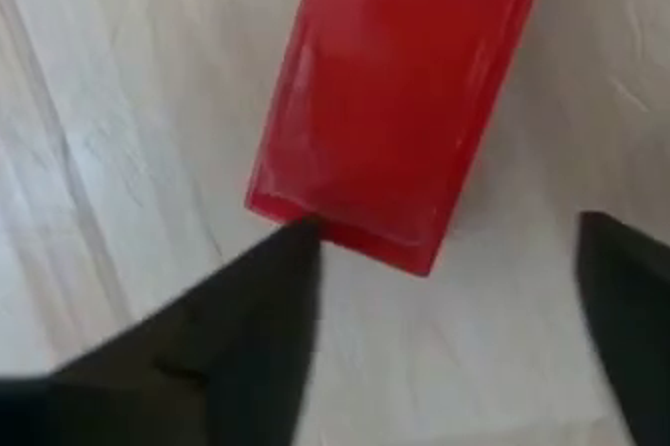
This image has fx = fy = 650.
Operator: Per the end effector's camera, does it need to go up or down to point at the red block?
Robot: up
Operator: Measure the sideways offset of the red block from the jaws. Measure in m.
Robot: 0.009 m left
